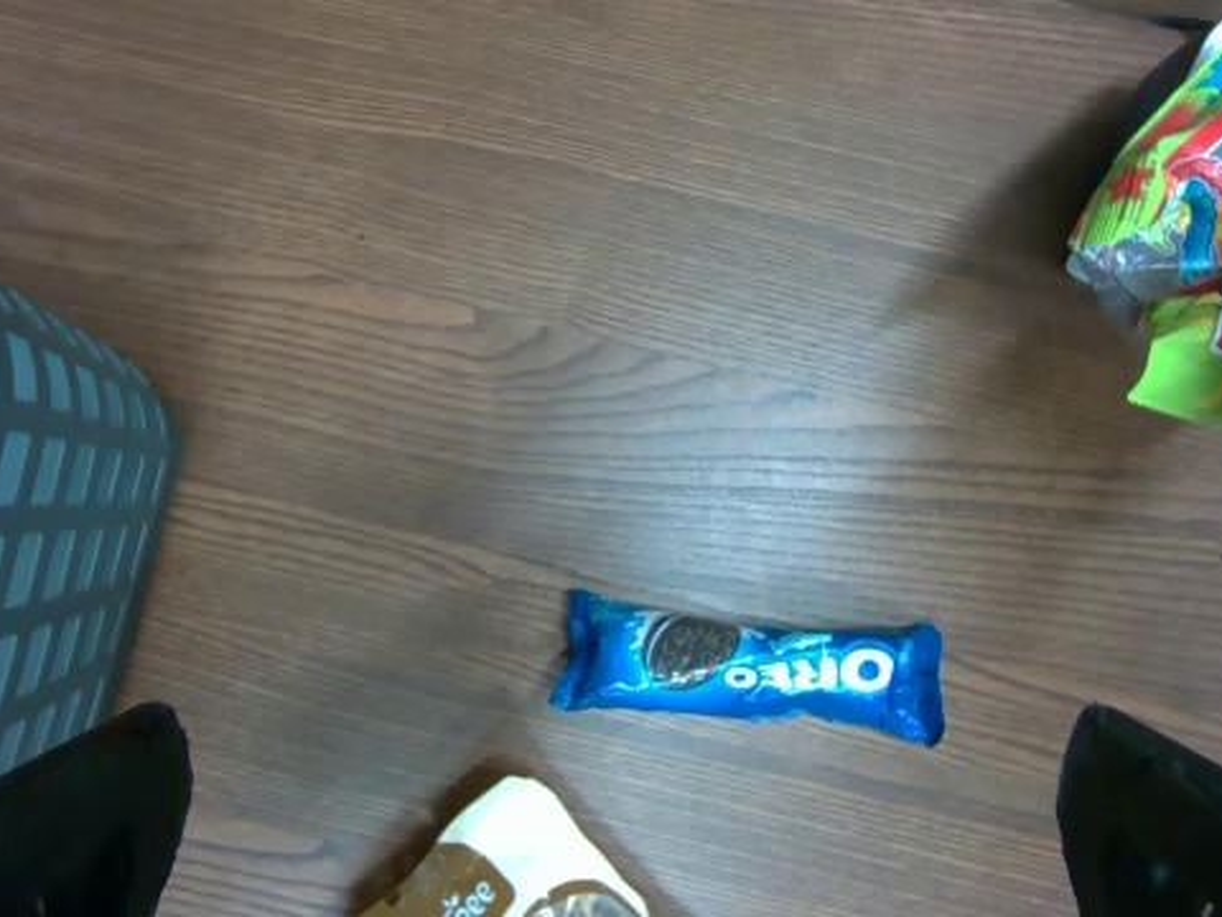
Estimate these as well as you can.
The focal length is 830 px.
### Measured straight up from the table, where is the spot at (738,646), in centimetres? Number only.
3.8

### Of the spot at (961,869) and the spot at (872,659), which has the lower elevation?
spot at (961,869)

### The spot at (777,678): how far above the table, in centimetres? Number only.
4.0

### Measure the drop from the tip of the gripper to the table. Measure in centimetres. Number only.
34.0

